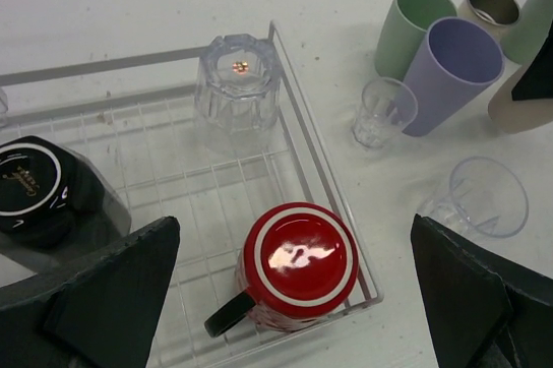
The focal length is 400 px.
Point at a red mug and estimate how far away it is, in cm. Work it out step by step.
Pixel: (297, 270)
Endpoints: (239, 258), (337, 306)
Span in the image = sqrt((337 - 239)^2 + (306 - 258)^2) = 109 px
Real span: about 7.3 cm
Distance = focal length * real span / span in the image = 400 * 7.3 / 109 = 26.8 cm
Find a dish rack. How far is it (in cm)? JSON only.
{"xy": [138, 136], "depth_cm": 42.2}
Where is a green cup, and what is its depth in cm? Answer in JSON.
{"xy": [419, 6], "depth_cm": 48.0}
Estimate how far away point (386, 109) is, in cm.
45.6
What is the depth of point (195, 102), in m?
0.362
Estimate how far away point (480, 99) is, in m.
0.546
